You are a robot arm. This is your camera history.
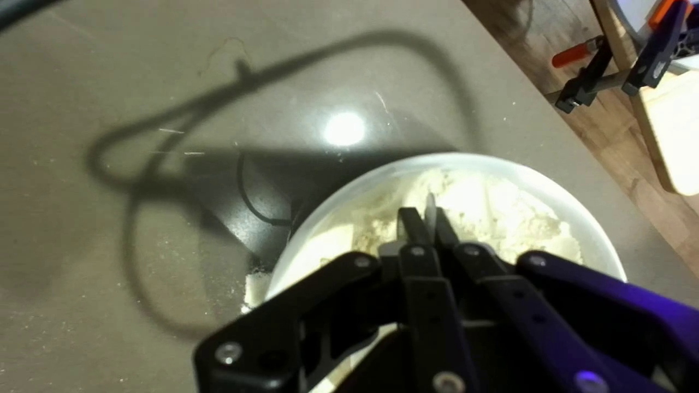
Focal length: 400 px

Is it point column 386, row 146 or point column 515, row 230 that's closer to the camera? point column 515, row 230
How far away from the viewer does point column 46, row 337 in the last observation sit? approximately 0.227 meters
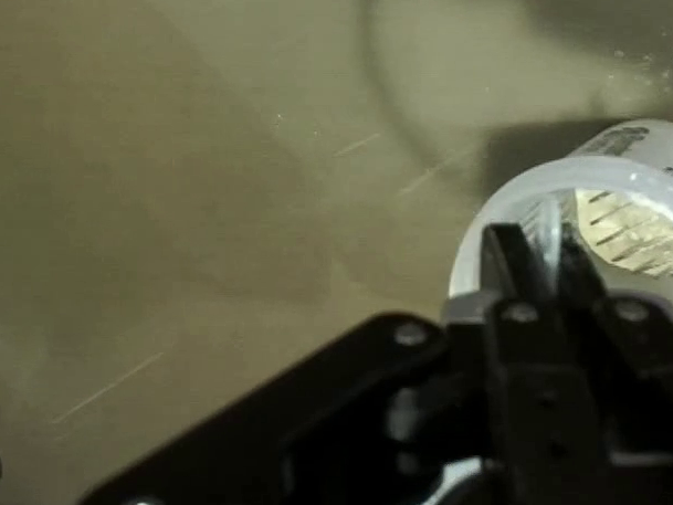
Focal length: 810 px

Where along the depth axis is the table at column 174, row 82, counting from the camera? approximately 0.461 meters
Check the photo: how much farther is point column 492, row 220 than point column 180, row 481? approximately 0.155 meters
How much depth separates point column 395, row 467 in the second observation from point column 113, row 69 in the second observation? approximately 0.354 meters
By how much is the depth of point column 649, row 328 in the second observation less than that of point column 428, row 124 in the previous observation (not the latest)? 0.111 meters
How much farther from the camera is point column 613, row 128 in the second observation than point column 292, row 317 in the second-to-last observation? 0.241 meters
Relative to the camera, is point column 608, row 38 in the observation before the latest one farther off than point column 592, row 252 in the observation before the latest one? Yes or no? yes
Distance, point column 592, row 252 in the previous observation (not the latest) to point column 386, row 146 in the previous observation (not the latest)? approximately 0.115 meters
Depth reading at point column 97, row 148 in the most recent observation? approximately 0.508 meters
